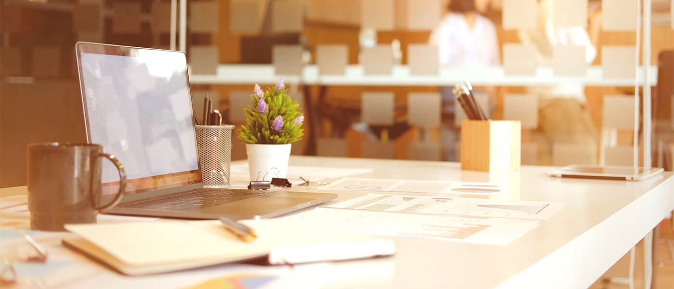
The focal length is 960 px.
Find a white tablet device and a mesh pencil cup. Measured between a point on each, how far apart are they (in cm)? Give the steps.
White tablet device: pixel (604, 172), depth ≈ 179.3 cm
Mesh pencil cup: pixel (214, 154), depth ≈ 147.3 cm
Difference in the image plane ≈ 68.9 cm
Depth difference = 179.3 - 147.3 = 32.0 cm
Distance = √(difference in the image plane² + depth difference²) = √(68.9² + 32.0²) = 76.0 cm
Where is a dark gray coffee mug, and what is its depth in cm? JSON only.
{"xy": [67, 184], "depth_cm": 104.5}
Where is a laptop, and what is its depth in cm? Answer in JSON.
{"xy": [160, 138], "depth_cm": 132.2}
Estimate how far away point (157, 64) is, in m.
1.344
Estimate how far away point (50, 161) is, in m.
1.038
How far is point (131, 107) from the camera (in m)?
1.268
